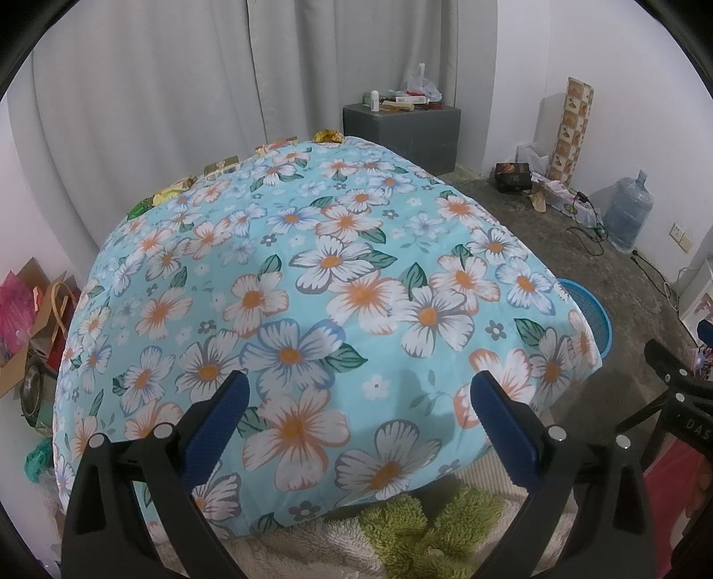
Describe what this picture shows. A gripper with two dark blue pads is in front of a large surface covered with light blue floral fabric, in a room with grey curtains, a grey cabinet and assorted items on the floor.
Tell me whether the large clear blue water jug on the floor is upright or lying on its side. The water jug is standing upright.
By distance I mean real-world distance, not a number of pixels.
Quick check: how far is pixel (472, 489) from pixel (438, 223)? 240 millimeters
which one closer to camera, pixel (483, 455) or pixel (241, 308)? Pixel (483, 455)
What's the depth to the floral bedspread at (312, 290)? 201 millimeters
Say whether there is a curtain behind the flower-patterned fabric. Yes, a grey curtain.
